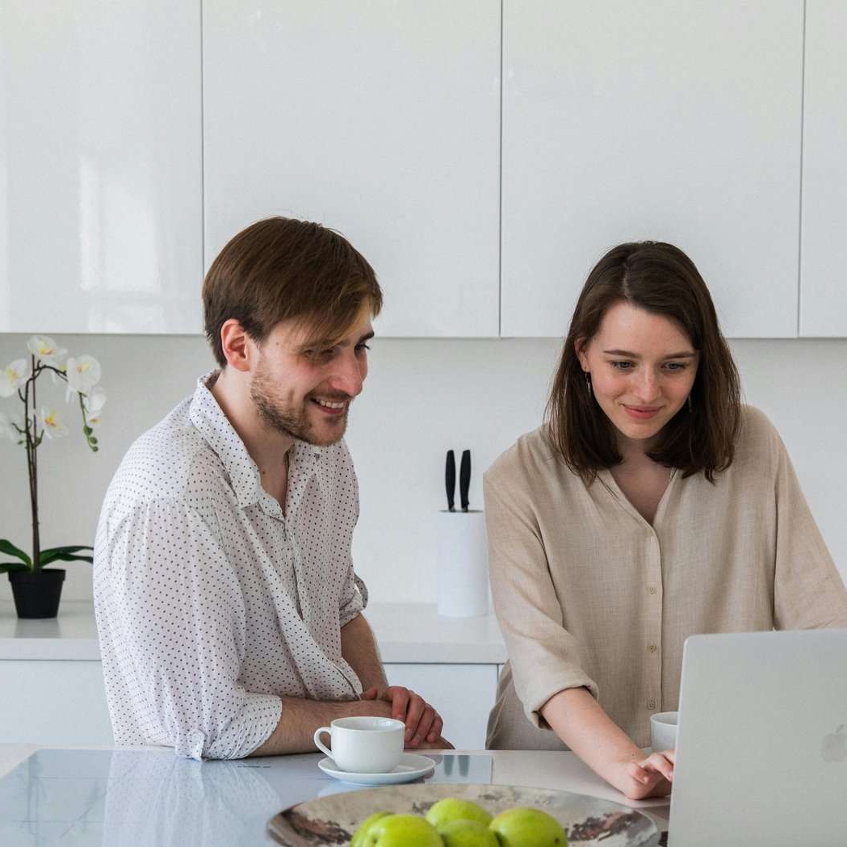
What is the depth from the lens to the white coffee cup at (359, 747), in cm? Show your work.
Edges: (313, 742), (403, 742)
Physical span across the line of sight ~ 9.9 cm
Span in pixels = 403 - 313 = 90 px
Focal length ~ 1380 px
Depth = focal length * physical span / span in pixels = 1380 * 9.9 / 90 = 151.8 cm
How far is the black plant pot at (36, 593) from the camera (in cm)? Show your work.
Edges: (7, 577), (65, 577)
Physical span across the line of sight ~ 11.8 cm
Span in pixels = 65 - 7 = 58 px
Depth = focal length * physical span / span in pixels = 1380 * 11.8 / 58 = 280.8 cm
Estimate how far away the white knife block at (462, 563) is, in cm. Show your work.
Edges: (461, 510), (463, 617)
Physical span across the line of sight ~ 22.3 cm
Span in pixels = sqrt((463 - 461)**2 + (617 - 510)**2) = 107 px
Depth = focal length * physical span / span in pixels = 1380 * 22.3 / 107 = 287.6 cm
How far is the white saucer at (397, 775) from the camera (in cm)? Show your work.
Edges: (320, 769), (435, 763)
Physical span across the line of sight ~ 12.8 cm
Span in pixels = sqrt((435 - 320)**2 + (769 - 763)**2) = 115 px
Depth = focal length * physical span / span in pixels = 1380 * 12.8 / 115 = 153.6 cm
